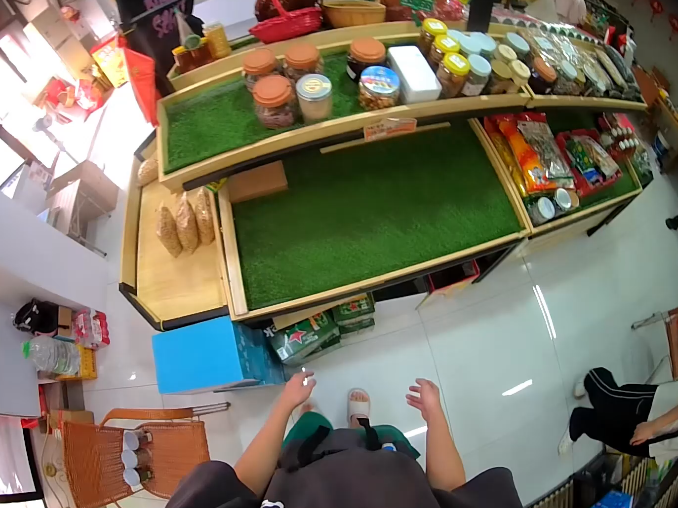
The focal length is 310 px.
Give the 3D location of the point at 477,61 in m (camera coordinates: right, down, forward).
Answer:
(0.400, -0.526, 0.651)

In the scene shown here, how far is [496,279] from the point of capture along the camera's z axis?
1659mm

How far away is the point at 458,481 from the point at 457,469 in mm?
36

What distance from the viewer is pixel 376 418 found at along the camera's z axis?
1513mm

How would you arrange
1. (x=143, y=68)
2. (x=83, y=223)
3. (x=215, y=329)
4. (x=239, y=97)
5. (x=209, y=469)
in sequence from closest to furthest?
(x=209, y=469) < (x=143, y=68) < (x=239, y=97) < (x=215, y=329) < (x=83, y=223)

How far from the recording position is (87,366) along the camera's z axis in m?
1.410

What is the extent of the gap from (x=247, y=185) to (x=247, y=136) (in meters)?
0.370

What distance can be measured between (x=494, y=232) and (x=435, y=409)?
77.8cm

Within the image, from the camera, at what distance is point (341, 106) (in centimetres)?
78.7

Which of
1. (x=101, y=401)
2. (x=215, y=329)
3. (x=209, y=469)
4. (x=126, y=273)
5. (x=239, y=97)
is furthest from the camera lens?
(x=101, y=401)

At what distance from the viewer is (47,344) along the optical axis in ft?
3.732

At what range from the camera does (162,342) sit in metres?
0.935

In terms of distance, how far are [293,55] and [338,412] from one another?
1.580 meters

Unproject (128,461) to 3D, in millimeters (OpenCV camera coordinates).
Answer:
(-868, 901, 832)

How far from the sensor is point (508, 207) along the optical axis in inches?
45.65

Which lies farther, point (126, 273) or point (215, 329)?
point (126, 273)

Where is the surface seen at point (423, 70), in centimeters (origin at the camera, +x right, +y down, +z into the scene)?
(25.2, -51.2, 71.9)

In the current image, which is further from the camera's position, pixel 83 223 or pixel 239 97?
pixel 83 223

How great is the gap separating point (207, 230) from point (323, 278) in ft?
1.593

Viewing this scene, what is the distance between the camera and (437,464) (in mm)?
461

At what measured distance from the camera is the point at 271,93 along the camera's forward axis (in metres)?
0.656

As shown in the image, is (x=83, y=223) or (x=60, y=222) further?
(x=83, y=223)

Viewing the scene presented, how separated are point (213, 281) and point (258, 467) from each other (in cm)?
85.3
